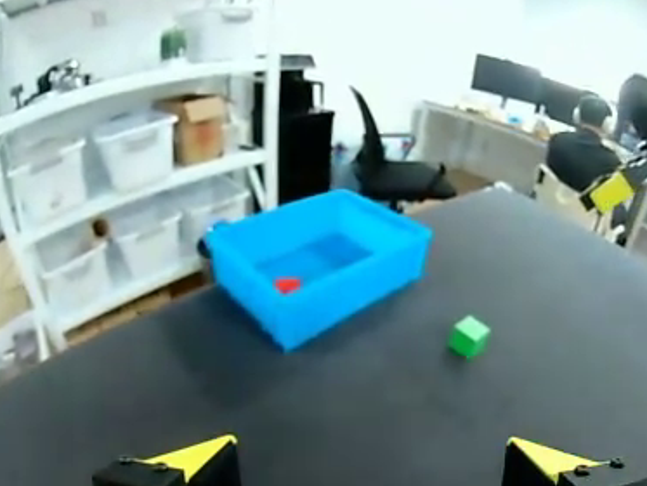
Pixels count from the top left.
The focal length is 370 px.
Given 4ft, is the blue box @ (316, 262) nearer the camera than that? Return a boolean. true
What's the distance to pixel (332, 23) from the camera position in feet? 6.7
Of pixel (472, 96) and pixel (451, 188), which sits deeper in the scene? pixel (472, 96)
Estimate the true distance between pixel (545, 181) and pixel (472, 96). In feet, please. 5.8
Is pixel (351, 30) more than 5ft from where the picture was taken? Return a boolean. true
